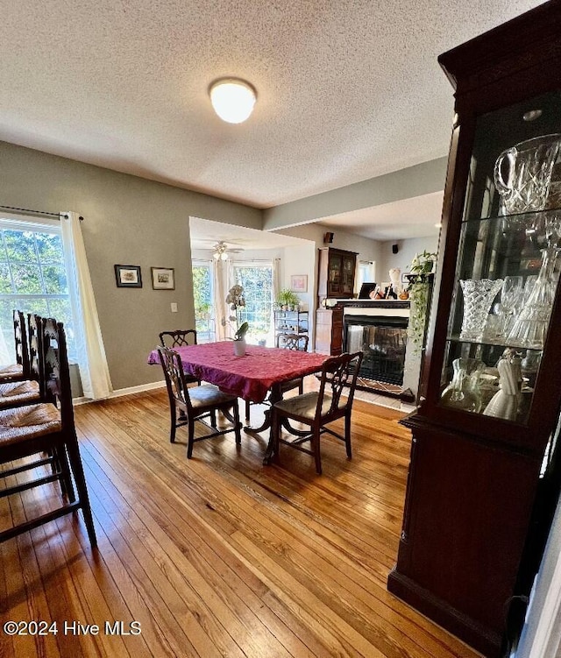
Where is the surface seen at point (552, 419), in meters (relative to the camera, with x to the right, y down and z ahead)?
(0.81, 0.27, 0.82)

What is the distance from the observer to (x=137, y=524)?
154 cm

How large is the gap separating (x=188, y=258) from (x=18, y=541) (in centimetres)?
325

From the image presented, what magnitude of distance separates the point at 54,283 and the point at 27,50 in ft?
7.05

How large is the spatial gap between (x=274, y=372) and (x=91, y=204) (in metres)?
2.88

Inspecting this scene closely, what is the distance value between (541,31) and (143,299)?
12.4 ft

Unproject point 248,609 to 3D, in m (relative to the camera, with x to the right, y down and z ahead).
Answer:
(-0.13, 1.15, 1.13)

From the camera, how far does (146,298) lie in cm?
359

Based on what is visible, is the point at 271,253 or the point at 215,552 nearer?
the point at 215,552

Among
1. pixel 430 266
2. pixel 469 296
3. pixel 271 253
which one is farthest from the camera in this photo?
pixel 271 253

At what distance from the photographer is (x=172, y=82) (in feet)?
5.72

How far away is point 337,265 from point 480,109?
193 inches

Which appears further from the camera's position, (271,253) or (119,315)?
(271,253)

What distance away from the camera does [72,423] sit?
139 centimetres

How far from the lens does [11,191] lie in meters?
2.61

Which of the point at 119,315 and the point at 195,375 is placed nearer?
the point at 195,375

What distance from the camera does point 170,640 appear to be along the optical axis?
1.03 m

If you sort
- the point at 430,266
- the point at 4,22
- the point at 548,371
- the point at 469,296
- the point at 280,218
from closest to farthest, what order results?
the point at 548,371 → the point at 469,296 → the point at 4,22 → the point at 430,266 → the point at 280,218

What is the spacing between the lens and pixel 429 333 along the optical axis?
41.4 inches

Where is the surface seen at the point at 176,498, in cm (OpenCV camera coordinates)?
(-65, 107, 173)

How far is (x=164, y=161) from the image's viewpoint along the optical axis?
2.88 m

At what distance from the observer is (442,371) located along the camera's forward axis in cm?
103

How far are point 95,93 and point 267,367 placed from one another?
7.25 ft
